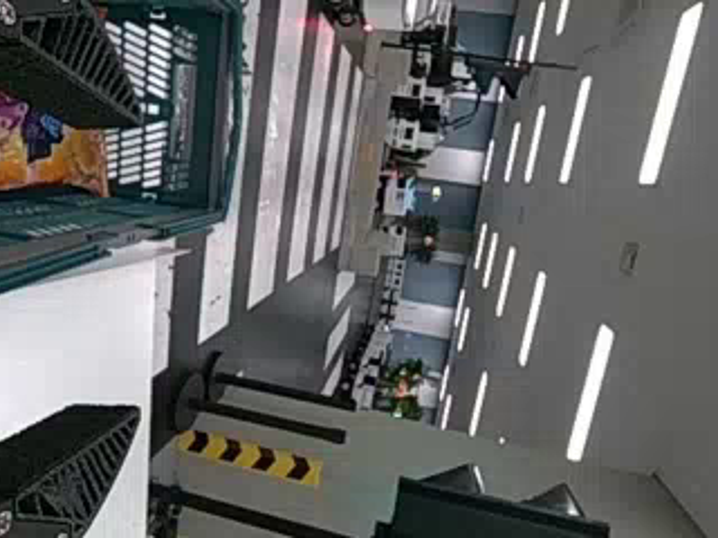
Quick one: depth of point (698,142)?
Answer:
3.21m
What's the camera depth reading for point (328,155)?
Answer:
4.99m
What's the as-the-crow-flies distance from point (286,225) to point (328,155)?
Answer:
1.38m
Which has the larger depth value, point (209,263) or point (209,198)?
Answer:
point (209,263)
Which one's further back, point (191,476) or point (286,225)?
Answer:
point (286,225)
